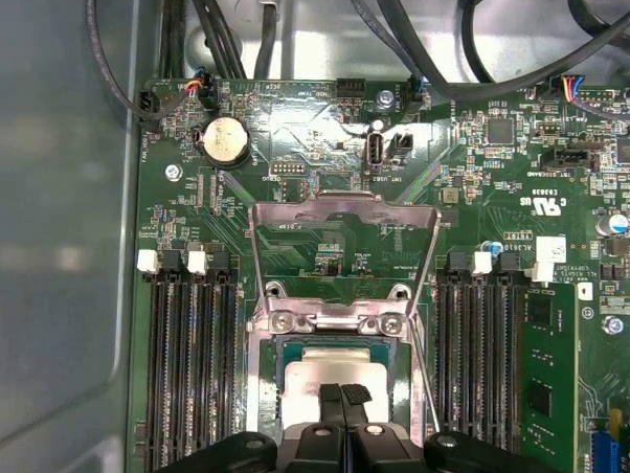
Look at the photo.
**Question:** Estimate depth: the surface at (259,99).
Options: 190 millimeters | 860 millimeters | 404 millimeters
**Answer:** 190 millimeters

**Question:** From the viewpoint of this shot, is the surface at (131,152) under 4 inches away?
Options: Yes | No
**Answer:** No

